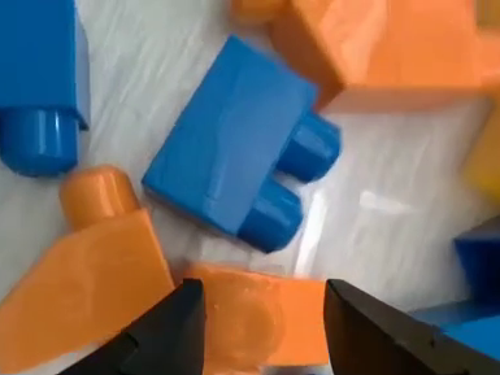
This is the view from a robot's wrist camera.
How should I move — left/right, up/down — so the gripper aims at the orange studded plastic brick at (244, 318)? Give it in millimetres. Answer in a sentence.

Jog 4 mm left and 12 mm down.

